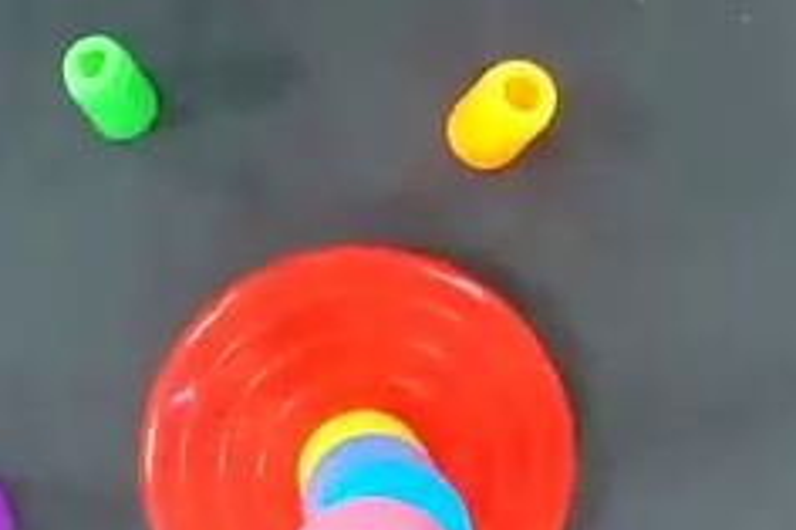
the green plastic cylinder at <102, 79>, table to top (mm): 53
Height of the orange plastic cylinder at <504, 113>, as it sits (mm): 51
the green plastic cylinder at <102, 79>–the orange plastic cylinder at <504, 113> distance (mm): 142
